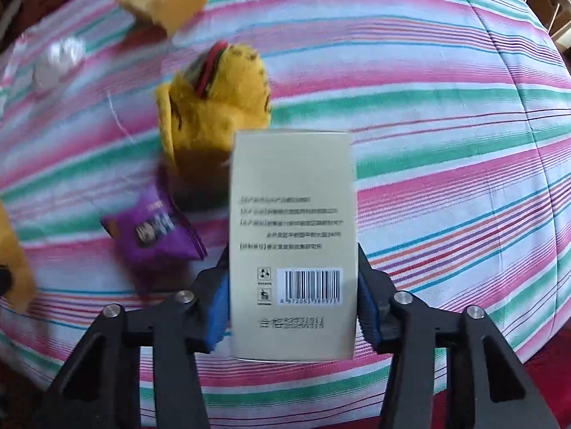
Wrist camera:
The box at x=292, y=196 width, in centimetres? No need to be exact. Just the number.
5
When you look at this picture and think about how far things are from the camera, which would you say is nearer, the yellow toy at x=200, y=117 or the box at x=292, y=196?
box
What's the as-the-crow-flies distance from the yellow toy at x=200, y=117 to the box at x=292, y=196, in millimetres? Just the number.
63
